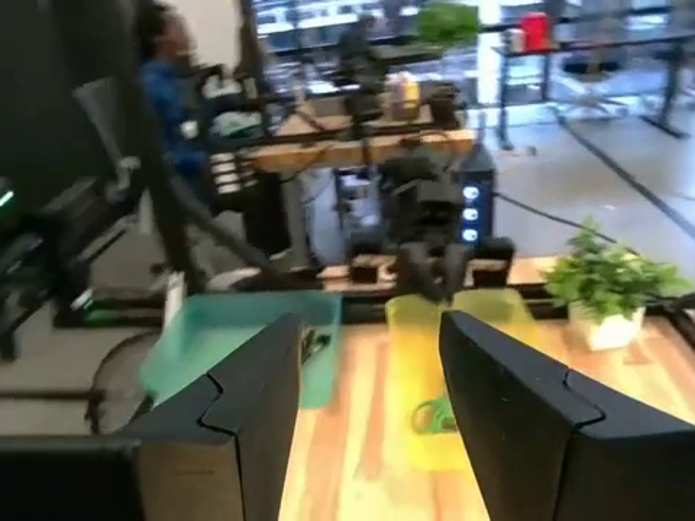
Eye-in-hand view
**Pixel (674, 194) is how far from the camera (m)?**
approximately 2.959 m

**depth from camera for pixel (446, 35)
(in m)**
approximately 1.607 m

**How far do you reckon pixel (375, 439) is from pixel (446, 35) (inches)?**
approximately 57.7 in

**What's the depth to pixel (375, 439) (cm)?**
approximately 56.1 cm

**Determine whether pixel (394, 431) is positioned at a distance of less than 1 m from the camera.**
yes

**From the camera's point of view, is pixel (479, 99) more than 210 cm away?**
yes

